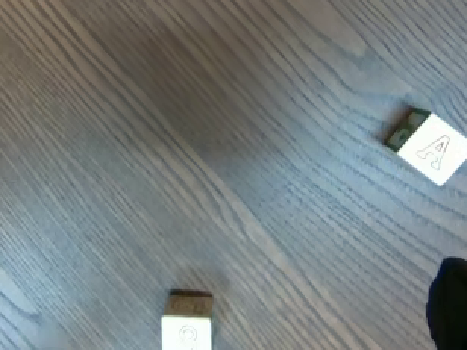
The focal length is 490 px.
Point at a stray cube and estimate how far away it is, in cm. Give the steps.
Pixel: (428, 143)
Edges: (414, 167), (446, 125)
Size in pixels = √((446 - 414)² + (167 - 125)²) = 53 px
Real size ≈ 2.9 cm
Depth = focal length × real size / size in pixels = 490 × 2.9 / 53 = 26.8 cm
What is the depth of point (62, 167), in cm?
33.8
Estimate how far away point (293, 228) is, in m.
0.318
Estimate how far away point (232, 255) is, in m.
0.325
